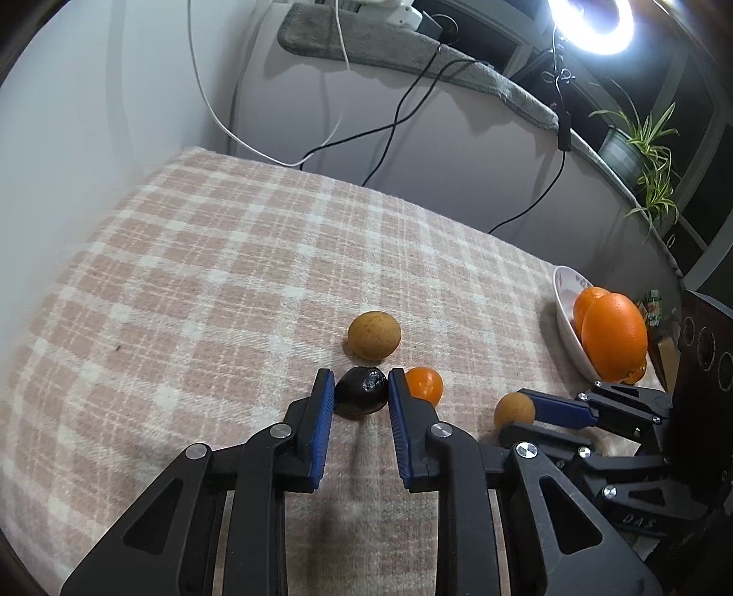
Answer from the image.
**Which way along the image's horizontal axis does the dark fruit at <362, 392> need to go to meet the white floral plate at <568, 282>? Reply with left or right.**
right

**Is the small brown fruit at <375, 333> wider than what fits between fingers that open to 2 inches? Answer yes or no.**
no

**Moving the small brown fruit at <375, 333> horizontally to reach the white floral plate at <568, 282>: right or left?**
right

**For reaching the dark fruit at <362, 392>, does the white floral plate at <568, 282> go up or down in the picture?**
down

